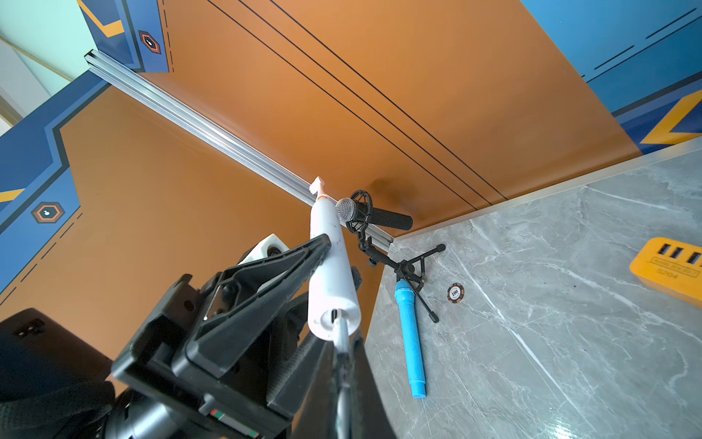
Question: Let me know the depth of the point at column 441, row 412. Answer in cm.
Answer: about 43.0 cm

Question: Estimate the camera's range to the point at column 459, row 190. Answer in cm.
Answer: about 56.9 cm

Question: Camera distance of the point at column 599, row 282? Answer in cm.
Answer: about 33.1 cm

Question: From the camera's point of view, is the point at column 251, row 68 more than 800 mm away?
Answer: no

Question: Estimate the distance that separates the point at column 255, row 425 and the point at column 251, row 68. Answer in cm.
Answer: about 53.8 cm

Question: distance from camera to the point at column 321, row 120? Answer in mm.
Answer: about 538 mm

